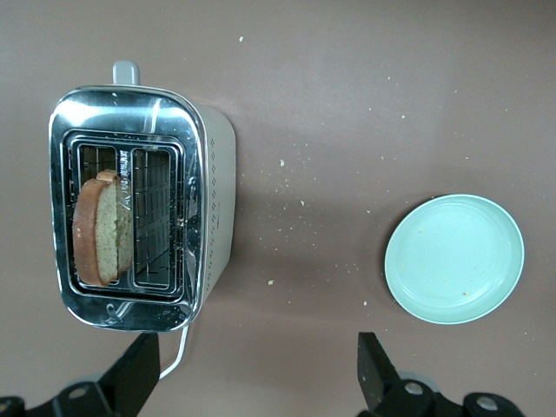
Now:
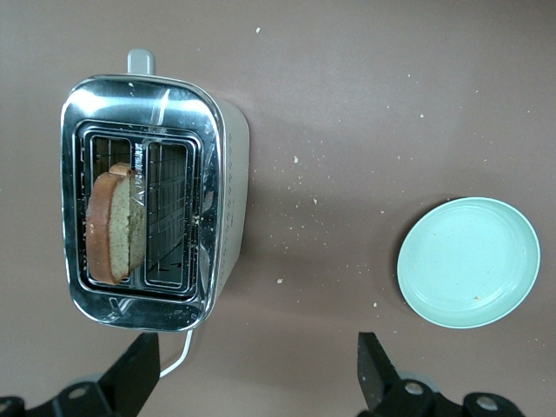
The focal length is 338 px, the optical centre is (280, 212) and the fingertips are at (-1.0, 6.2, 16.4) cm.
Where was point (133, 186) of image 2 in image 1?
[119, 191]
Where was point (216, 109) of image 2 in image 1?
[197, 115]
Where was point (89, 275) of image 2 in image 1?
[80, 279]
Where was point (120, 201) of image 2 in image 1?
[106, 206]
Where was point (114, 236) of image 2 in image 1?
[101, 240]
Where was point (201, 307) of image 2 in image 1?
[188, 307]
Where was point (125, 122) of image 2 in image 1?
[110, 131]
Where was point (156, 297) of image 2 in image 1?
[145, 298]
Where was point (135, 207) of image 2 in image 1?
[122, 211]
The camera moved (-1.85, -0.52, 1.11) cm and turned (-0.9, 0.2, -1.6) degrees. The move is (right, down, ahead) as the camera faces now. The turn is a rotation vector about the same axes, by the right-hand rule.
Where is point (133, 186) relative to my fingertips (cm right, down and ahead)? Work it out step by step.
Same point in image 1: (119, 191)
Lens distortion: small
Without the rotation = (119, 191) rotated by (0.9, -0.2, 1.6) degrees = (118, 181)
Disparity in x = 118 - 133 = -15 px
Pixels from centre = 118 - 280 = -162 px
Depth = (focal length * move right - pixels from centre * move ahead) / disparity = (338 * (-1.85) - (-162) * 1.11) / (-15) = (-625.3 - (-179.82)) / (-15) = -445.48 / (-15) = 29.7 cm
Right of the camera ~ -13.1 cm
Down from the camera ~ -2.3 cm
From the fingertips = (right, down, depth) - fingertips = (-13.1, -2.3, 29.7) - (-1.0, 6.2, 16.4) = (-12.1, -8.5, 13.3) cm
Between the fingers? no
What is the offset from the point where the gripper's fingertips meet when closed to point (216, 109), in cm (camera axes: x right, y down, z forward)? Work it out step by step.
Same point in image 1: (197, 115)
Lens distortion: small
Without the rotation = (197, 115) rotated by (0.9, -0.2, 1.6) degrees = (198, 107)
Disparity in x = 198 - 216 = -18 px
Pixels from centre = 198 - 280 = -82 px
Depth = (focal length * move right - pixels from centre * move ahead) / disparity = (338 * (-1.85) - (-82) * 1.11) / (-18) = (-625.3 - (-91.02)) / (-18) = -534.28 / (-18) = 29.7 cm
Right of the camera = (x - centre x) * depth / focal length = (216 - 280) * 29.7 / 338 = -5.6 cm
Down from the camera = (y - centre y) * depth / focal length = (109 - 212) * 29.7 / 338 = -9.1 cm
From the fingertips = (right, down, depth) - fingertips = (-5.6, -9.1, 29.7) - (-1.0, 6.2, 16.4) = (-4.6, -15.3, 13.3) cm
Between the fingers? no
